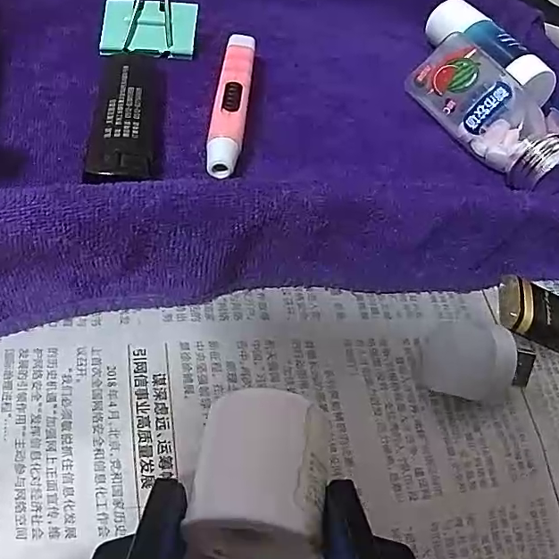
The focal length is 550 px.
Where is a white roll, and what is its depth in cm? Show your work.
Pixel: (262, 468)
Endpoints: (196, 472), (325, 484)
Span in the image = √((325 − 196)² + (484 − 472)²) = 130 px
Actual span ≈ 2.6 cm
Depth = focal length × actual span / span in the image = 550 × 2.6 / 130 = 11.0 cm
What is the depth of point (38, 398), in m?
0.132
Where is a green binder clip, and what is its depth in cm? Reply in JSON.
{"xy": [144, 29], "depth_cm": 20.4}
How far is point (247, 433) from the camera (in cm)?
11.1
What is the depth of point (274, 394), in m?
0.116
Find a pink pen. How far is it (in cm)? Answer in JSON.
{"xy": [233, 93], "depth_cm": 17.9}
